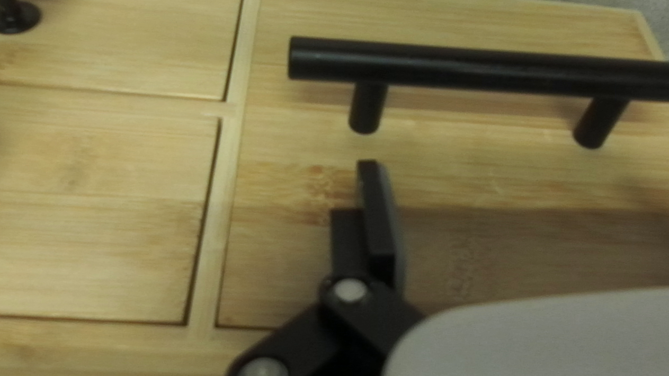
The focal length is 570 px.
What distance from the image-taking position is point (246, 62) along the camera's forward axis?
191 millimetres

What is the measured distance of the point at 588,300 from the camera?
0.083 meters

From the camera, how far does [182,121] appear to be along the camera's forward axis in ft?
0.571

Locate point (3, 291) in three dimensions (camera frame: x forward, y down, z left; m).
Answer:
(0.137, 0.025, 0.079)

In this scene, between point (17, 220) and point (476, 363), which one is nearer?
point (476, 363)

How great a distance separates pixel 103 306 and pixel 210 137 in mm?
58

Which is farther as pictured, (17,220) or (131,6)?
(131,6)

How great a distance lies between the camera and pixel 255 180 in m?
0.164

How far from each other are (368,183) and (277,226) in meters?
0.034

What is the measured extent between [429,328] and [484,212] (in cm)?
9.1

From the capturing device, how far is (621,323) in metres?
0.078

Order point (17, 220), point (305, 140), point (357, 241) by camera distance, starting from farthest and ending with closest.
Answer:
point (305, 140)
point (17, 220)
point (357, 241)

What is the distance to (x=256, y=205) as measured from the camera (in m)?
0.159

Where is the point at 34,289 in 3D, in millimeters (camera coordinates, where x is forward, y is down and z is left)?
(139, 24, 72)

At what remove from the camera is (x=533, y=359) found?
7.4cm

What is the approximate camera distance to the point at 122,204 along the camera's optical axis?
155 millimetres

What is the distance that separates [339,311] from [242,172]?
0.074 meters

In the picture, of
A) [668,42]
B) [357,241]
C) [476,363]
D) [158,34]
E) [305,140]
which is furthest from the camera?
[668,42]

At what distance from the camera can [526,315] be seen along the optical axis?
0.080 m

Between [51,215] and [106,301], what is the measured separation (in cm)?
3.0

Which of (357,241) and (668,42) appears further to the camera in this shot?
(668,42)

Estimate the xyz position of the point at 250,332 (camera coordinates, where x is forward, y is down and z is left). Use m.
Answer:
(0.138, 0.035, 0.020)

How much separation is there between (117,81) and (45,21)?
0.038 metres
